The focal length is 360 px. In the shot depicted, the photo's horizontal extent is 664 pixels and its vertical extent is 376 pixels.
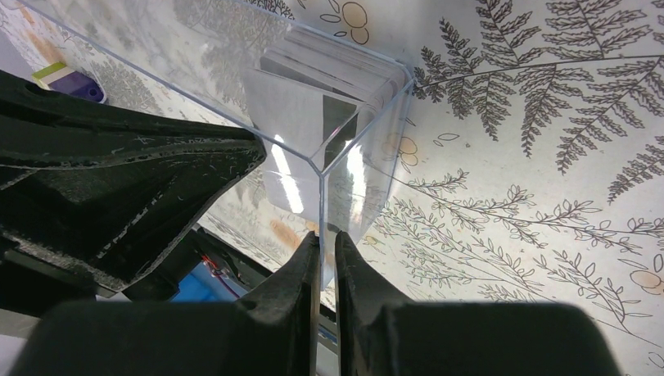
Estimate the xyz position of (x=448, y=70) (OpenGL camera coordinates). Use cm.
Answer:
(4.1, 4.2, -12.7)

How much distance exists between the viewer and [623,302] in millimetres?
147

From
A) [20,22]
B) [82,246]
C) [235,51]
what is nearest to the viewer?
[82,246]

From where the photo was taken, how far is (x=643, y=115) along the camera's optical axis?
3.96 inches

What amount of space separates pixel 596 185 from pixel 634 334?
0.279ft

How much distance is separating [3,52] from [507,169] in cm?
70.2

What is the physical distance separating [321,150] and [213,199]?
0.185ft

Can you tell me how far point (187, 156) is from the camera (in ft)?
0.438

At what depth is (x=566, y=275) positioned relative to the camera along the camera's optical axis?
15.6 cm

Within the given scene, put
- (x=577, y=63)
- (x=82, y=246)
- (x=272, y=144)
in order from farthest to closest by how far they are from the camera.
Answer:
(x=272, y=144), (x=82, y=246), (x=577, y=63)

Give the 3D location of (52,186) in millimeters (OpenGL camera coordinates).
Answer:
(-89, 1, -111)

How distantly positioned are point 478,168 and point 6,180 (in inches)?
6.28

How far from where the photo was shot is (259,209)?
1.061ft

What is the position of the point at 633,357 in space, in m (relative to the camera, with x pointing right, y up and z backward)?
(0.142, -0.080, -0.165)

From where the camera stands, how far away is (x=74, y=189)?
116mm

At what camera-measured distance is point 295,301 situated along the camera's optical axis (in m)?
0.077

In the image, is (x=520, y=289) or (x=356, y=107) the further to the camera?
(x=520, y=289)

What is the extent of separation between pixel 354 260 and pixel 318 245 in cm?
2.3

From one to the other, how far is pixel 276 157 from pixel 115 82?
256 mm

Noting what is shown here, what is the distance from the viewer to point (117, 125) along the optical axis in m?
0.124

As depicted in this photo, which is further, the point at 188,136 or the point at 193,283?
the point at 193,283

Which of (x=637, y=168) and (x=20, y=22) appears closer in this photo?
(x=637, y=168)

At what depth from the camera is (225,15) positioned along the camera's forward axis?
17.7cm
